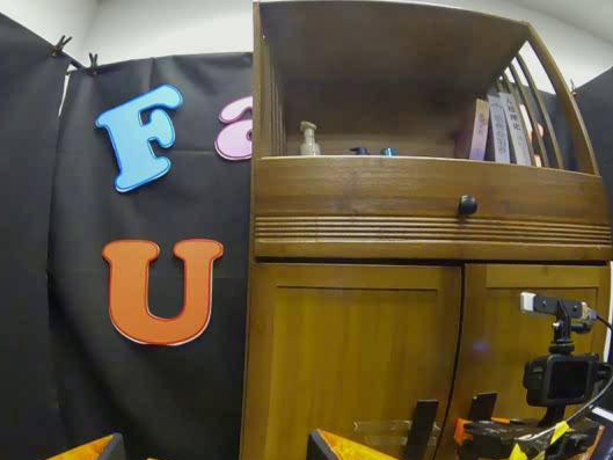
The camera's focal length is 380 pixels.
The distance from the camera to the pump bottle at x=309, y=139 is 83 cm.
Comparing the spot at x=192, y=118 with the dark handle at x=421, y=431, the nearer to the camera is the dark handle at x=421, y=431.
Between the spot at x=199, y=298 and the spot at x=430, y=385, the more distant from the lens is the spot at x=199, y=298.
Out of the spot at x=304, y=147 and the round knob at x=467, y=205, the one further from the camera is the spot at x=304, y=147.
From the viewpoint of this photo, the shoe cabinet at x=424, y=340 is 43 cm away.
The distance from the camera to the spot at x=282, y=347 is 43 cm.
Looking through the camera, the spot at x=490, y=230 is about 45 cm away.
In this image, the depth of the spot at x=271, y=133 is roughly 61 cm.
